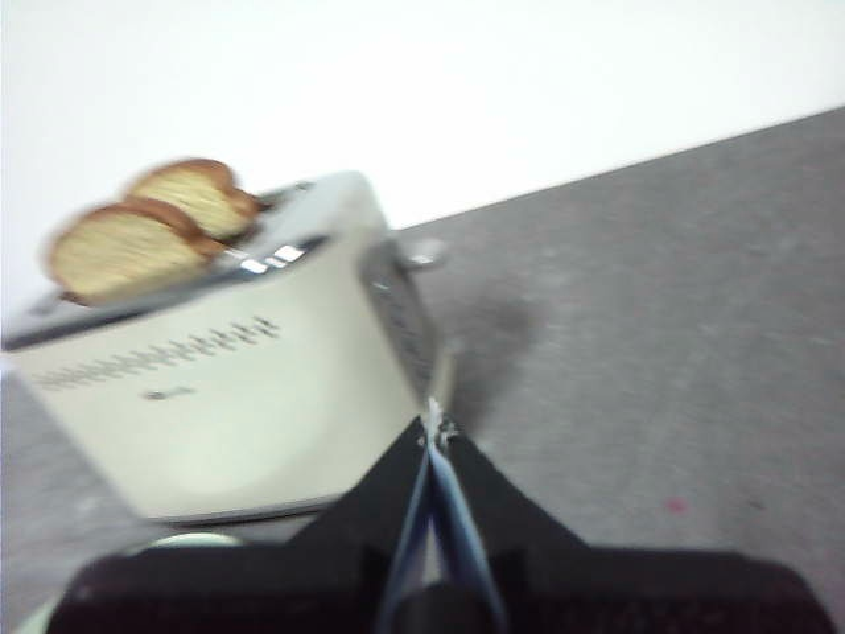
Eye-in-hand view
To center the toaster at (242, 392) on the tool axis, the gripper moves 4.3 inches left and 3.7 inches down.
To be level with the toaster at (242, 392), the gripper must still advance 7.4 inches.
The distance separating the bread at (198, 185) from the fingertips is 12.7 inches.
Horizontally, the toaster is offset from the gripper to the left.
